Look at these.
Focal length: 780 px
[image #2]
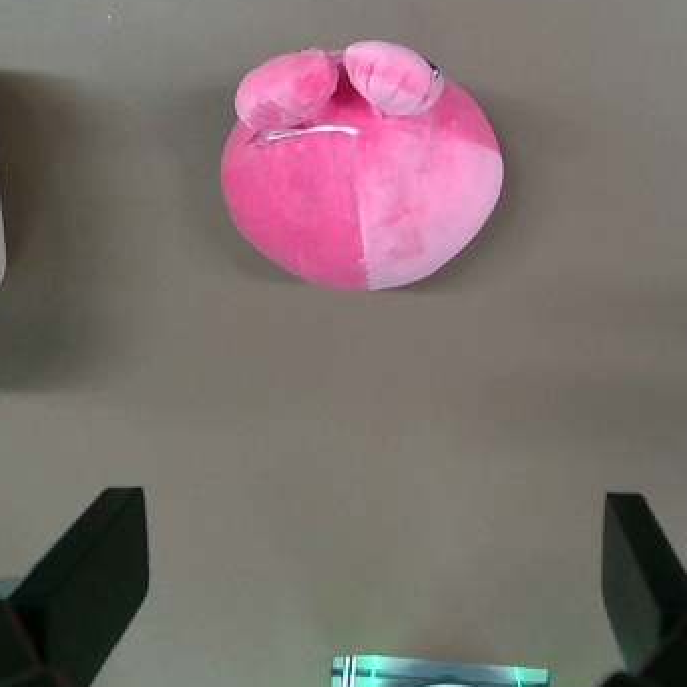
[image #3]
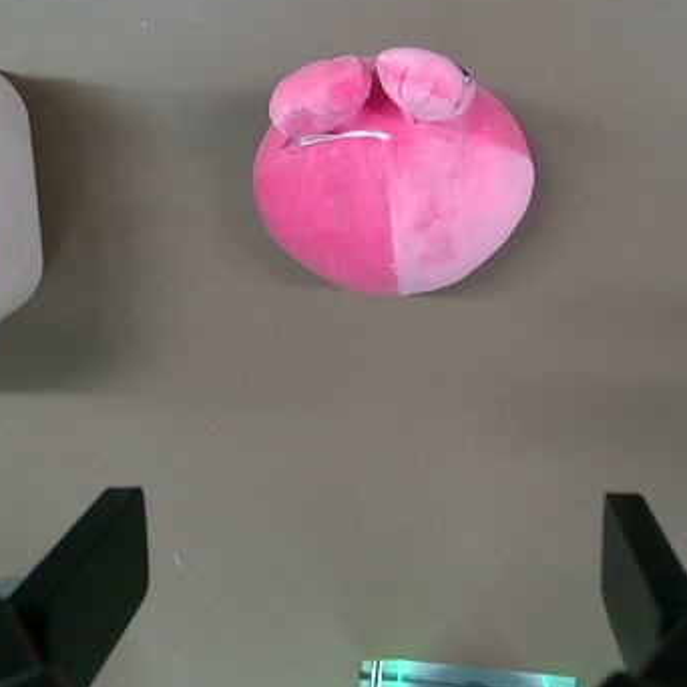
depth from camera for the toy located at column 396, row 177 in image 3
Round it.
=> 46 cm
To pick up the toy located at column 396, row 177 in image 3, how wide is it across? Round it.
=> 19 cm
